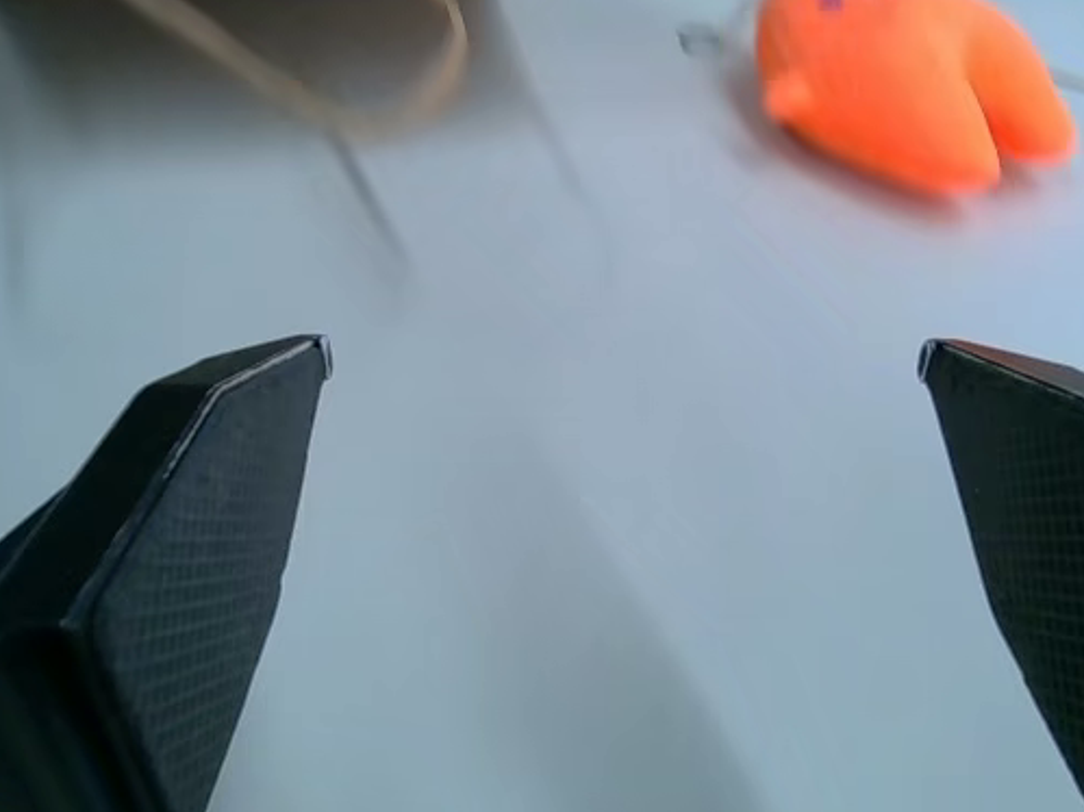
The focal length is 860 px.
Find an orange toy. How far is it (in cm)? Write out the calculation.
Pixel: (896, 72)
Edge pixels: (761, 6), (1072, 150)
Apparent span = √((1072 − 761)² + (150 − 6)²) = 343 px
Actual span ≈ 10.4 cm
Distance = focal length × actual span ÷ apparent span = 860 × 10.4 ÷ 343 = 26.1 cm
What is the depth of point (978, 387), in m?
0.090
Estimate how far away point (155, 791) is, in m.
0.061
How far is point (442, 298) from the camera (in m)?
0.199
